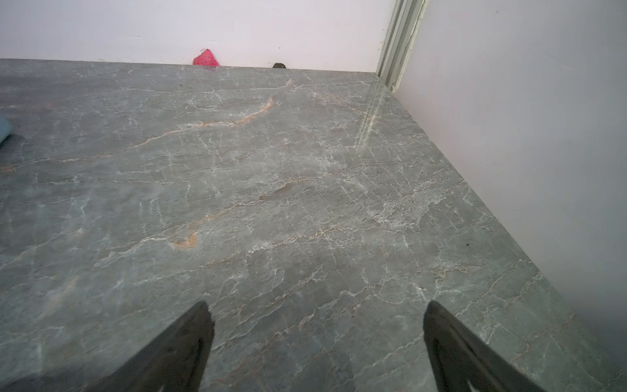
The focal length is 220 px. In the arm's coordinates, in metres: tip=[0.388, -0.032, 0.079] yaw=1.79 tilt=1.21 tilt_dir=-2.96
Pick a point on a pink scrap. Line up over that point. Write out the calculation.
Pink scrap: pixel (206, 61)
Going straight down, the gripper lands at: (304, 346)
Offset right in the image ≈ -0.175 m
Offset up in the image ≈ 0.349 m
Image right, in the arm's axes = (cos(yaw), sin(yaw)) = (cos(1.79), sin(1.79)) = (-0.217, 0.976)
Image up, in the arm's axes = (-sin(yaw), cos(yaw)) = (-0.976, -0.217)
Move = offset right × image right + offset up × image up = -0.175 × (-0.217, 0.976) + 0.349 × (-0.976, -0.217) = (-0.303, -0.247) m
New position = tip + move = (0.388, -0.032) + (-0.303, -0.247) = (0.085, -0.279) m
Length of the move = √((-0.303)² + (-0.247)²) = 0.391 m
Lined up before the move (within 0.02 m)? 0.391 ≥ 0.02, so no
